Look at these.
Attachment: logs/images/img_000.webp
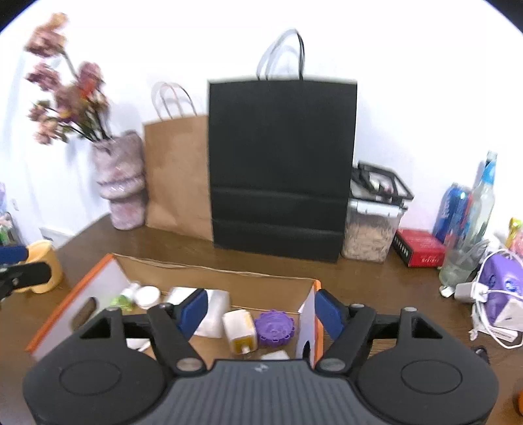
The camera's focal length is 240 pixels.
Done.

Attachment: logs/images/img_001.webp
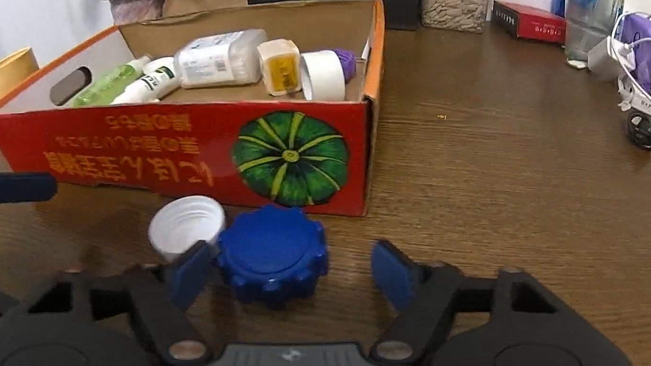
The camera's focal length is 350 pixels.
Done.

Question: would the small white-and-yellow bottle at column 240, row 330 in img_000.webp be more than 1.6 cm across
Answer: Yes.

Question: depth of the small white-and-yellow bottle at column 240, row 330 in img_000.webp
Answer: Depth: 27.0 cm.

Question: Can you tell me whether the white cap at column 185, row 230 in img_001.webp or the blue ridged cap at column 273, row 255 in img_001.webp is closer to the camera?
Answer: The blue ridged cap, I think.

